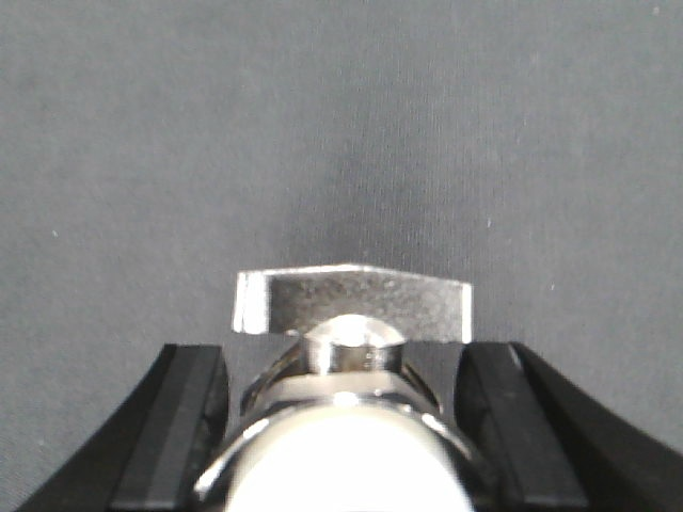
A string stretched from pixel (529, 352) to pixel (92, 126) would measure 35.0 cm.
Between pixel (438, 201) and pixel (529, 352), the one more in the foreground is pixel (529, 352).
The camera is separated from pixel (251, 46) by 38.3 cm.
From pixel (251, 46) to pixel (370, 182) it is 13.8 cm.
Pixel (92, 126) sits 36.7 cm from the camera.
